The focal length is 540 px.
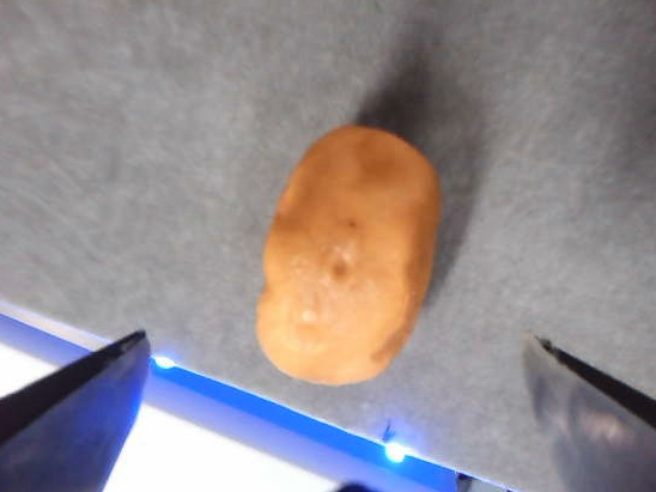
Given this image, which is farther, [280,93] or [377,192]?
[280,93]

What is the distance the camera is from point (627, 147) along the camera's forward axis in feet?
0.622

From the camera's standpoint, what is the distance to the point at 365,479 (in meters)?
0.249

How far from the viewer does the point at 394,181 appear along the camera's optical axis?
169 mm

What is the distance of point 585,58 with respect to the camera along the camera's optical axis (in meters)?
0.186

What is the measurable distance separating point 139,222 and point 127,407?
0.163 m

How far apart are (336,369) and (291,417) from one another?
0.097 m

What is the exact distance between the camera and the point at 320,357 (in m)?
0.165

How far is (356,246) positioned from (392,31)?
0.300 ft

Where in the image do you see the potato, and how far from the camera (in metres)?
[350, 257], 0.159 metres

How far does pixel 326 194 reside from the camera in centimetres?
16.8

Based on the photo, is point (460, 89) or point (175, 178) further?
point (175, 178)

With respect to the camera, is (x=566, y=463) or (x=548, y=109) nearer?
(x=566, y=463)

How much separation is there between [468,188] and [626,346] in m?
0.086

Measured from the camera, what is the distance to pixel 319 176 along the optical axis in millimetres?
172

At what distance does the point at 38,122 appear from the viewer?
24.8 centimetres

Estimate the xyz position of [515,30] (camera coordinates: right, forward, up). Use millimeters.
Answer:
(67, 190, 77)

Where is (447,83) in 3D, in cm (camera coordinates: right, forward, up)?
(4.5, 20.0, 6.1)
